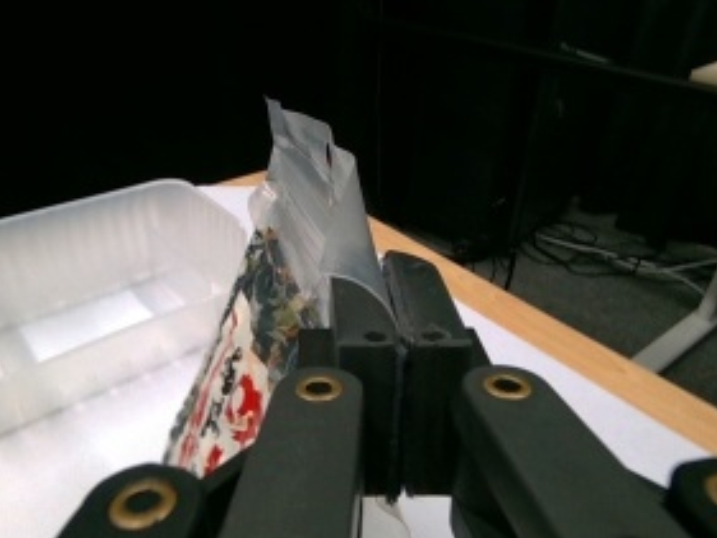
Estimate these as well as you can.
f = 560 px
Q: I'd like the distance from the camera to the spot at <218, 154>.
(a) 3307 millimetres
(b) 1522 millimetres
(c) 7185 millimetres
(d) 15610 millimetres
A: (b)
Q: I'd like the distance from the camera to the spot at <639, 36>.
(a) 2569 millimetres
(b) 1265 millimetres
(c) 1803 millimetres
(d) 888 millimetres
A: (c)
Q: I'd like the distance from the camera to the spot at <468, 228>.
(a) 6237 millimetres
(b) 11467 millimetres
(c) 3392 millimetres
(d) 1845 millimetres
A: (d)
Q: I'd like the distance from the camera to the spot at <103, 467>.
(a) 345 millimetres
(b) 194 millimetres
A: (a)
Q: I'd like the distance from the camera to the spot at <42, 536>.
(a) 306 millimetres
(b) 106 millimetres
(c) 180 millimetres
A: (a)
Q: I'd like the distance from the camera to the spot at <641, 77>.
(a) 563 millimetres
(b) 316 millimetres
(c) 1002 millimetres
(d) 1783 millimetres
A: (c)
